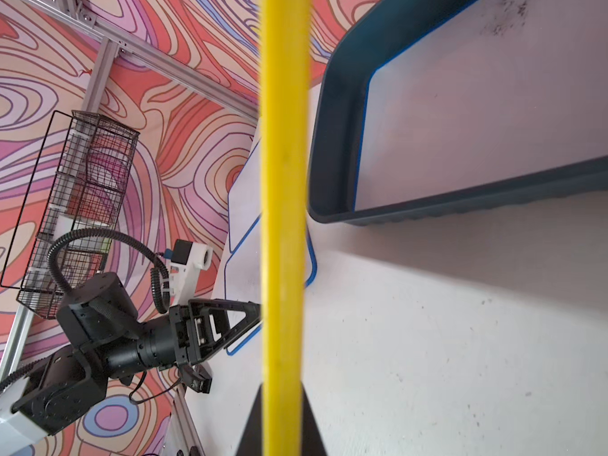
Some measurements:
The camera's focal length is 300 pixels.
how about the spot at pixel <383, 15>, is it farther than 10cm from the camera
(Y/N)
Y
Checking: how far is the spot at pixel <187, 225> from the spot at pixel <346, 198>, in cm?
about 51.9cm
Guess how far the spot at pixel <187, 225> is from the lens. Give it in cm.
about 77.4cm
